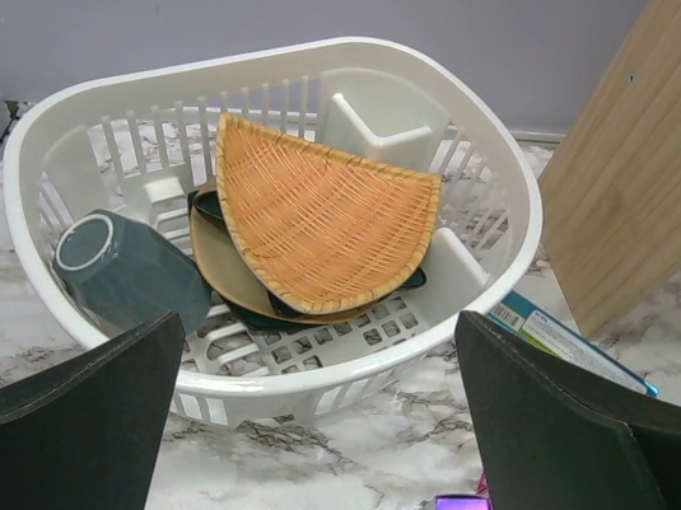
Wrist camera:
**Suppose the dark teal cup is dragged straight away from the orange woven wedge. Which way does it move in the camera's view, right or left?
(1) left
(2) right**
1

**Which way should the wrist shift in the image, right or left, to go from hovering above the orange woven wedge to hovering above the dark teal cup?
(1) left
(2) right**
1

